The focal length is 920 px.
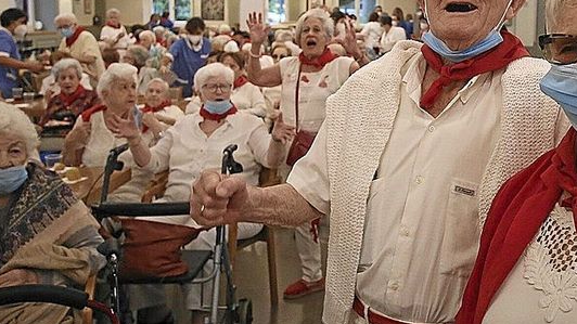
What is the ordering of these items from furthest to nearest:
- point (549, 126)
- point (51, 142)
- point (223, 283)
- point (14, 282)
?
point (51, 142) → point (223, 283) → point (14, 282) → point (549, 126)

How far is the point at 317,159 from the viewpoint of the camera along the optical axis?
1962 millimetres

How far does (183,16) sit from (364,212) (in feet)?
83.6

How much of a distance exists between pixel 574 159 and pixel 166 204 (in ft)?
7.50

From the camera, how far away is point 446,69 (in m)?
1.82

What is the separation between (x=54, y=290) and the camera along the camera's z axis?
2457mm

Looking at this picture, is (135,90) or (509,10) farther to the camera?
(135,90)

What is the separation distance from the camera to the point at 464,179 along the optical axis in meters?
1.77

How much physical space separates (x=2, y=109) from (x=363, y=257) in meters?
1.95

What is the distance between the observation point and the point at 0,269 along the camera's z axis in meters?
3.09

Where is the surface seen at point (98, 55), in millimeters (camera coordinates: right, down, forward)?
(-2106, -1177, 10304)

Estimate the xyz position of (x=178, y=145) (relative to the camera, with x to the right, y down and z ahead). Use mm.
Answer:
(-562, -83, 4728)

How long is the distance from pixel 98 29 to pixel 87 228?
69.5ft

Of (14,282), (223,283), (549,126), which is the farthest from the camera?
(223,283)

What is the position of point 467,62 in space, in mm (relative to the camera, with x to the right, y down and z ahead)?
(353, -196, 1794)

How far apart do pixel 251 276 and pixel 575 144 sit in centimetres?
415

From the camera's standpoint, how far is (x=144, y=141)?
4859 mm

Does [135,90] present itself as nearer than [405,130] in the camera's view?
No

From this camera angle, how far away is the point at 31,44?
675 inches

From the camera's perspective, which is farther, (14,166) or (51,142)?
(51,142)

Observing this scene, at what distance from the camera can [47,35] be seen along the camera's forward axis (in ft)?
61.9

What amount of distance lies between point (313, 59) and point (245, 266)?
1355mm

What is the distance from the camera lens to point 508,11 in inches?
72.6
